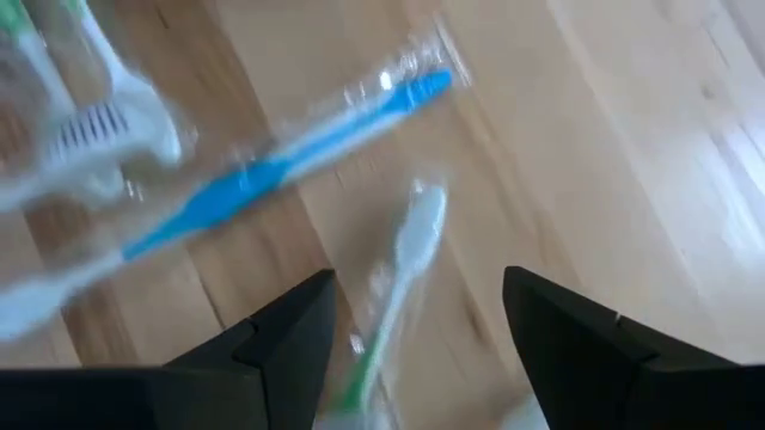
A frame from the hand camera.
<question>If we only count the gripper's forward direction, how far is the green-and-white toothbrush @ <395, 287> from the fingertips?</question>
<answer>2.6 centimetres</answer>
